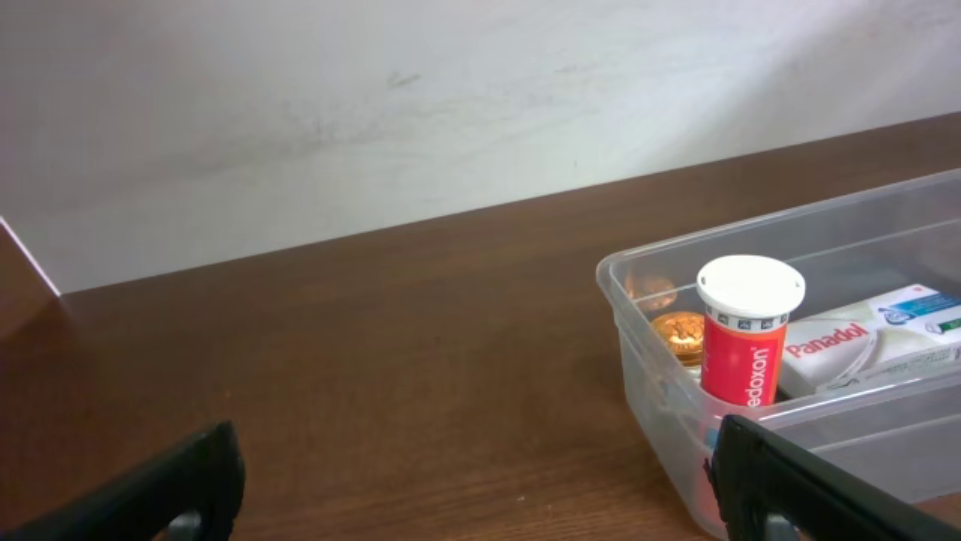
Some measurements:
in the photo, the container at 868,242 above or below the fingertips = above
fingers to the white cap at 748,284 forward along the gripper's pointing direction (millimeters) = 83
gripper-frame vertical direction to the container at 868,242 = down
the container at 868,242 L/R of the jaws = right
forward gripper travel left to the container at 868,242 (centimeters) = 21
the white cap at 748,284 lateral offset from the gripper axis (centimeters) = right: 10
